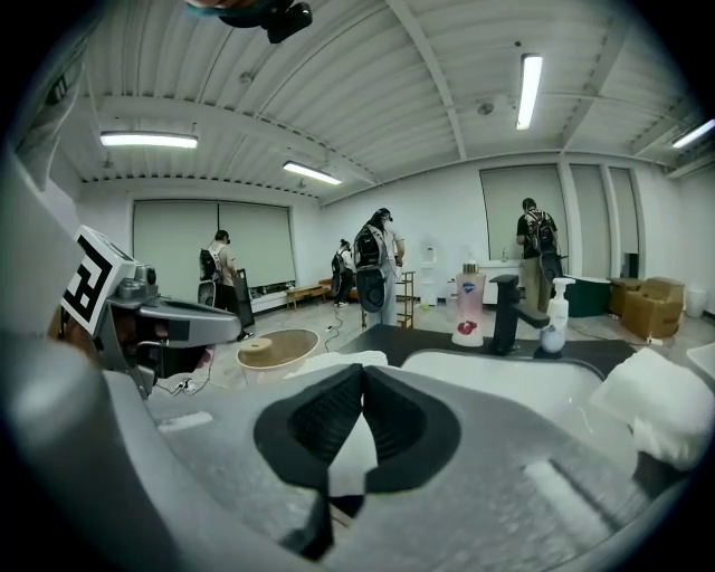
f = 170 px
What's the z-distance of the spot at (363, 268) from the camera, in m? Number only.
1.591
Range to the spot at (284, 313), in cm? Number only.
351.1
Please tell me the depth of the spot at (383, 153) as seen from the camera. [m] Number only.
2.608
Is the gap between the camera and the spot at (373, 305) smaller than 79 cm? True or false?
False.
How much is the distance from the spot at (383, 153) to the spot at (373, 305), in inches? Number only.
107.3
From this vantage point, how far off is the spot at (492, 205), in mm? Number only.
2509
